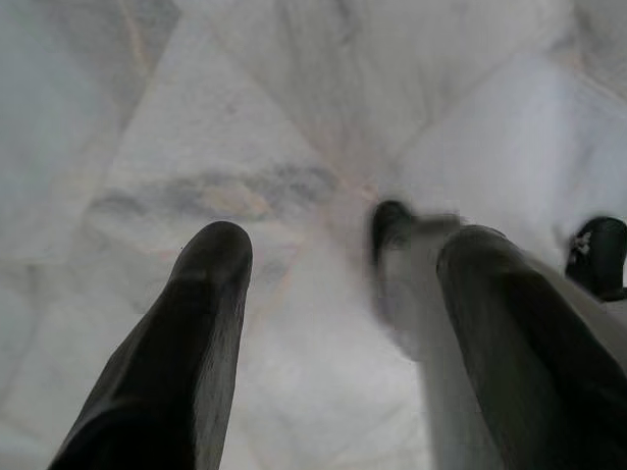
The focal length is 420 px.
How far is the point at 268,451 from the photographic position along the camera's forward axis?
2.247ft

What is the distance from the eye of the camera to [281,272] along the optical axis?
2.093 feet

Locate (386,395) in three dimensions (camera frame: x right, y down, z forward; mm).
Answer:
(116, 254, 656)

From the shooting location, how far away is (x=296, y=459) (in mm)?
684

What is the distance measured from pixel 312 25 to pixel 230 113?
0.170m

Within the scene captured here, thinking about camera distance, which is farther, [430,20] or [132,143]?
[132,143]

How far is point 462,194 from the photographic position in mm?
604

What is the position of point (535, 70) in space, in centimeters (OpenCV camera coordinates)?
(31.2, -23.1, 57.4)

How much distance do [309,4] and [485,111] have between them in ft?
0.960

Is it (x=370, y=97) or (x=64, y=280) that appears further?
(x=64, y=280)

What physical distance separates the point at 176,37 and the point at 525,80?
50.2 centimetres

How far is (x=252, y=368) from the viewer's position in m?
0.665

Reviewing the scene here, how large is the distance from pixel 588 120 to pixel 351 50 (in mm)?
352

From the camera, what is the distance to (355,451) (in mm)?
674

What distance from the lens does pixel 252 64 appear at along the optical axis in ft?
1.954

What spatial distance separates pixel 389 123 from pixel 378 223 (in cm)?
14.5

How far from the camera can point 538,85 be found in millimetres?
576

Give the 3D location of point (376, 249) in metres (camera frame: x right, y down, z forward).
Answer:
(0.095, 0.021, 0.622)

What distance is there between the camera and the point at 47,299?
0.678 meters

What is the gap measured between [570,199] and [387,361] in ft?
1.190

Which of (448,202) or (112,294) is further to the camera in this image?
(112,294)
